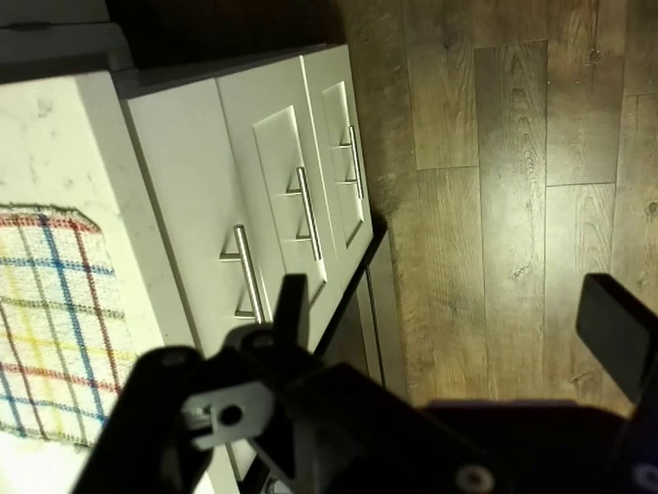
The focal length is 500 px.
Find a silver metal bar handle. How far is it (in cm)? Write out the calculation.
Pixel: (299, 170)
Edges: (300, 167), (319, 259)
Size in the image = sqrt((319 - 300)^2 + (259 - 167)^2) = 94 px
Physical size: about 15.2 cm
Depth = focal length * physical size / size in the image = 500 * 15.2 / 94 = 80.9 cm
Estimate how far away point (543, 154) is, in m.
1.20
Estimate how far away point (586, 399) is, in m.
1.47
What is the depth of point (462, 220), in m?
1.32
